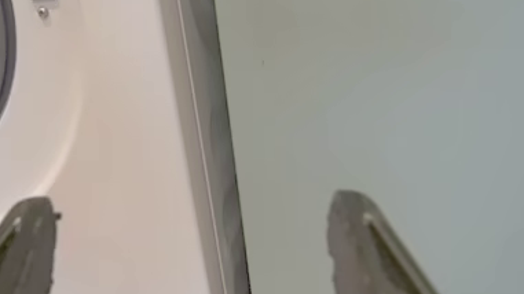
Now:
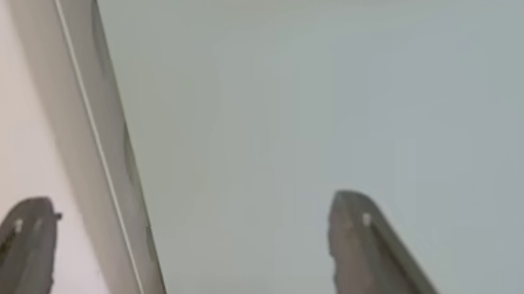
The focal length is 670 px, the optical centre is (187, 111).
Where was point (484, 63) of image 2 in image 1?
[450, 142]
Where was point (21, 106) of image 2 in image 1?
[175, 168]
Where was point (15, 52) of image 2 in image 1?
[177, 135]
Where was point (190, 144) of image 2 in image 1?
[276, 195]
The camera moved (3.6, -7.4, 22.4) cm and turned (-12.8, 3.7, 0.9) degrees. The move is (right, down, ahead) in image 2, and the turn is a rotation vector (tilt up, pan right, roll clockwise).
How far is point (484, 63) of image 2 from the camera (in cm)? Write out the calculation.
Match in image 1: (450, 142)
Lens distortion: small
Without the rotation = (450, 142) rotated by (12.8, -3.7, -0.9) degrees = (404, -12)
Disparity in x = 404 − 484 = -80 px
Pixels from centre = 404 − 187 = 217 px
Depth = (focal length × move right − pixels from centre × move ahead) ÷ disparity = (670 × 3.6 − 217 × 22.4) ÷ (-80) = (2412 − 4860.8) ÷ (-80) = -2448.8 ÷ (-80) = 30.6 cm
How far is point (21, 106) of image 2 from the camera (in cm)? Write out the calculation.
Match in image 1: (175, 168)
Lens distortion: small
Without the rotation = (175, 168) rotated by (12.8, -3.7, -0.9) degrees = (131, 18)
Disparity in x = 131 − 21 = 110 px
Pixels from centre = 131 − 187 = -56 px
Depth = (focal length × move right − pixels from centre × move ahead) ÷ disparity = (670 × 3.6 − (-56) × 22.4) ÷ 110 = (2412 − (-1254.4)) ÷ 110 = 3666.4 ÷ 110 = 33.3 cm
